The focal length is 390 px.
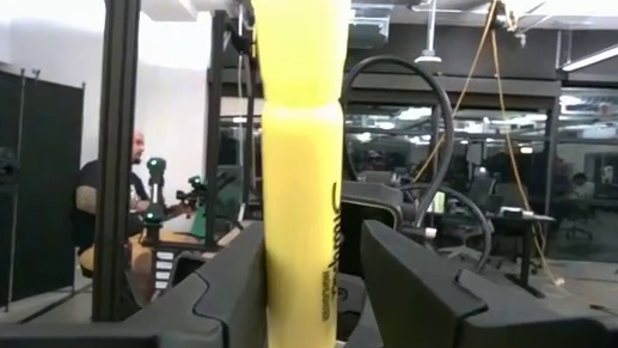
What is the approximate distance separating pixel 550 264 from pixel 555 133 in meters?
1.54

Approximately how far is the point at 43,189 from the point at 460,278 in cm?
366.9

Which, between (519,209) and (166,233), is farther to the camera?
(519,209)

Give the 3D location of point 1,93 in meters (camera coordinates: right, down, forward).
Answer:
(-2.200, -0.574, 2.633)

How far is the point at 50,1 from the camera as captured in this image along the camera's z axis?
330.3 centimetres

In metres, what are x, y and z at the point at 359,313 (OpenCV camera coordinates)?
(0.024, 0.067, 0.188)

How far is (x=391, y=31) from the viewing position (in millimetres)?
4586

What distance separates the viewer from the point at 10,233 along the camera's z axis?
2772 millimetres

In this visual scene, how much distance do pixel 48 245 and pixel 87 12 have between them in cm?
210.0

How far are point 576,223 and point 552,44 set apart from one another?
2.03 m

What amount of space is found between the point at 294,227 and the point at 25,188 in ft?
11.59

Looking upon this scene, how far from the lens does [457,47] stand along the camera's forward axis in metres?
4.50

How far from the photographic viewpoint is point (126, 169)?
1.652ft

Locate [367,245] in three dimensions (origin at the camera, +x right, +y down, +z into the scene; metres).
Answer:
(0.015, 0.019, 0.103)

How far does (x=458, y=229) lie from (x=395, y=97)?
66.48 inches

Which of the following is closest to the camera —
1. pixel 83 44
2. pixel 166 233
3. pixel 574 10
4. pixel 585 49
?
pixel 166 233

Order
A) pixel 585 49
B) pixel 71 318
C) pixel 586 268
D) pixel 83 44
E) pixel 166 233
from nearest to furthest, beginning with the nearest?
1. pixel 166 233
2. pixel 71 318
3. pixel 83 44
4. pixel 585 49
5. pixel 586 268

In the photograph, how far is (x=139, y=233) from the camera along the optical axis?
1.74 meters

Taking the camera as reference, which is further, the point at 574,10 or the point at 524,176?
the point at 524,176

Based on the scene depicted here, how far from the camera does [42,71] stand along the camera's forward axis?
10.713ft

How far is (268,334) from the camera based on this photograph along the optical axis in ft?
0.32

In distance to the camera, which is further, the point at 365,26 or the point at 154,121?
the point at 365,26

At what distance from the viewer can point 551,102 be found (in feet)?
14.63
